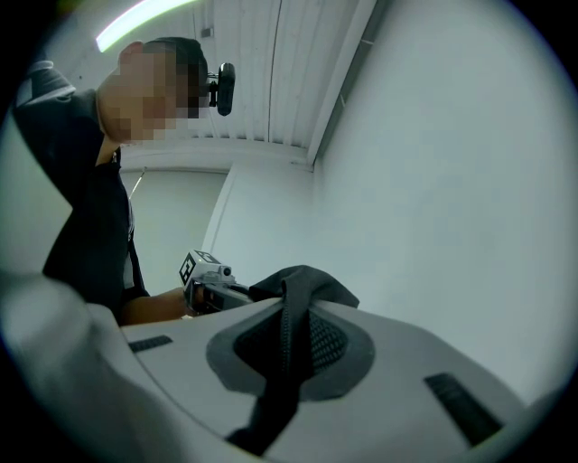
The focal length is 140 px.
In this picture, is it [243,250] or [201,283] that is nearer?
[201,283]

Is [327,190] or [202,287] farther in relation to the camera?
[327,190]

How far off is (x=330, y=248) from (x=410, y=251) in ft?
1.995

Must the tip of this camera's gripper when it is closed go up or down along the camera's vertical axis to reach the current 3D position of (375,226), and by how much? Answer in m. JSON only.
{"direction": "up", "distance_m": 0.057}

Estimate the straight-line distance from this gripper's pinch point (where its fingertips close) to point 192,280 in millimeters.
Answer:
222

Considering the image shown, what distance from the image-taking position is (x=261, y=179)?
4.908ft

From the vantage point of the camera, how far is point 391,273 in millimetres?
400

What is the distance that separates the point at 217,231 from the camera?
1181 mm

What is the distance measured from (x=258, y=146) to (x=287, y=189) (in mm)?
688

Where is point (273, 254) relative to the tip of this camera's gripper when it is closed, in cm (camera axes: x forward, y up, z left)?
(108.9, -19.0, 16.2)

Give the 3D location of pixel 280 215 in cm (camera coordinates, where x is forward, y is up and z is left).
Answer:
(135.9, 11.8, 11.7)

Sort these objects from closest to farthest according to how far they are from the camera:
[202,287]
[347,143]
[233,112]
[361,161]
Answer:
[202,287]
[361,161]
[347,143]
[233,112]

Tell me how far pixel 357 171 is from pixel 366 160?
0.094 meters

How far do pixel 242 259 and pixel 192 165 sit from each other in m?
1.476

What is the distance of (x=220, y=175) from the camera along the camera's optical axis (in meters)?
1.609

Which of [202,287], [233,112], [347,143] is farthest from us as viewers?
[233,112]

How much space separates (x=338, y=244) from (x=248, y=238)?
30.84 inches

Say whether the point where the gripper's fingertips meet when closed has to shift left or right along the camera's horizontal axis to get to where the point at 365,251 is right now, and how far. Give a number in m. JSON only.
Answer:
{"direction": "right", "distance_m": 0.343}

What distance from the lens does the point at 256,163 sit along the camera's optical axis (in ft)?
5.201

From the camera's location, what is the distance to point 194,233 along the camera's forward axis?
127.6cm

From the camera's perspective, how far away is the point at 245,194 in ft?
4.533

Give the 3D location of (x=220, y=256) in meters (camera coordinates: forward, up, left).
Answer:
(1.100, -0.253, 0.623)

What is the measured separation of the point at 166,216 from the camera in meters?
1.278

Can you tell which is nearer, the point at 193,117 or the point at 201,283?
the point at 201,283

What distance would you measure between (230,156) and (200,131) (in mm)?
556

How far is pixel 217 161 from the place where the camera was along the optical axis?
1479 mm

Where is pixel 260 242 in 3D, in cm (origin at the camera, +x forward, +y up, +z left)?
(121.6, -14.0, 28.7)
